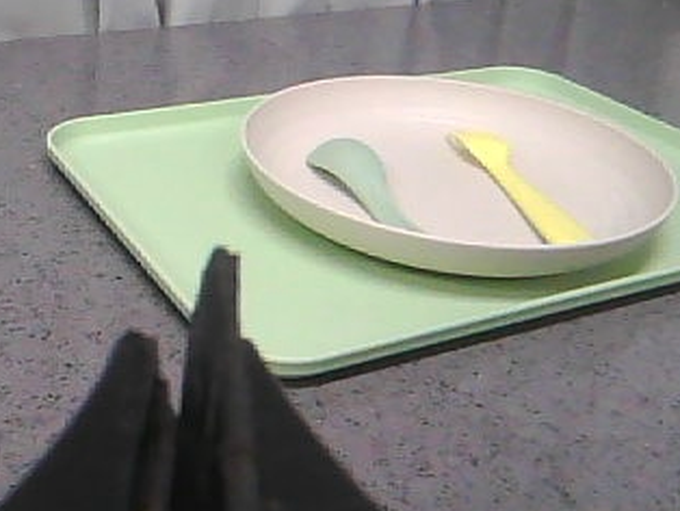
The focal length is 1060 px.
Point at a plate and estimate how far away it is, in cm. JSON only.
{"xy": [572, 154], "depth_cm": 61.0}
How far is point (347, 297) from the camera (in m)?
0.474
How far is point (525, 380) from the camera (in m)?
0.430
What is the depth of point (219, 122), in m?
0.660
